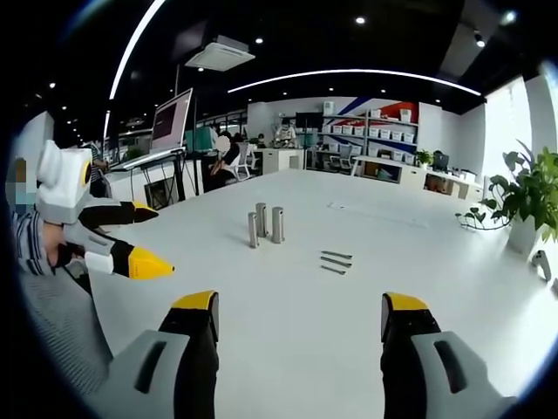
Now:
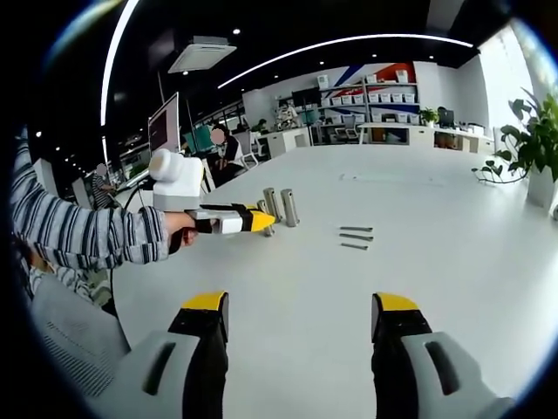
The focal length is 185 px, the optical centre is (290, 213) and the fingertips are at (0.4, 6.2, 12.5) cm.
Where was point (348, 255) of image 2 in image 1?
[327, 278]
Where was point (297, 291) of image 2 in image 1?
[277, 302]
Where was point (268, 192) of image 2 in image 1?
[261, 207]
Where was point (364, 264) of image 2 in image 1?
[342, 288]
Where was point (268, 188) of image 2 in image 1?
[261, 203]
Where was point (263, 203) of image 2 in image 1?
[254, 216]
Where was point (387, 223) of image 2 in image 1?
[366, 254]
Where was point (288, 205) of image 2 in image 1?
[276, 222]
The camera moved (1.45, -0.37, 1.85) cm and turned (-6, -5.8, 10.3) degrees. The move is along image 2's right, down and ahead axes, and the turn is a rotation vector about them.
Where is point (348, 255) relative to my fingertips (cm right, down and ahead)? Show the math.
Same point in image 1: (327, 278)
Lens distortion: small
Corrected for the turn = (327, 278) rotated by (6, 5.8, -10.3) degrees = (355, 249)
Shift in x = 355 - 348 = 7 px, too small to triangulate
Depth by eye ≈ 23.5 cm
Right of the camera ≈ 7.8 cm
Down from the camera ≈ 5.6 cm
From the fingertips = (right, down, depth) - fingertips = (7.8, 5.6, 23.5) - (0.4, 6.2, 12.5) = (7.4, -0.6, 11.0) cm
Is that point where the fingertips would close? no
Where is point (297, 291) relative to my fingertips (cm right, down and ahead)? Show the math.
Same point in image 1: (277, 302)
Lens distortion: too large to triangulate
Depth by eye ≈ 19.9 cm
Right of the camera ≈ 0.8 cm
Down from the camera ≈ 9.0 cm
From the fingertips = (right, down, depth) - fingertips = (0.8, 9.0, 19.9) - (0.4, 6.2, 12.5) = (0.4, 2.8, 7.4) cm
Is that point where the fingertips would close? no
